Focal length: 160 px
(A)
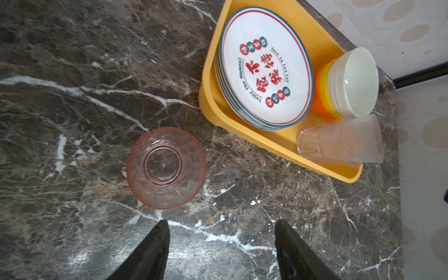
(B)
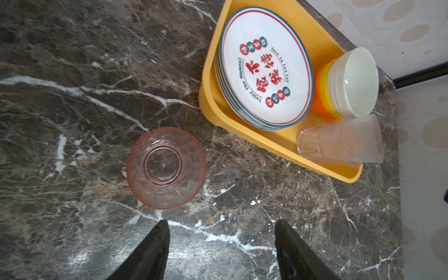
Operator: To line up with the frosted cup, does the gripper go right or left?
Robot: right
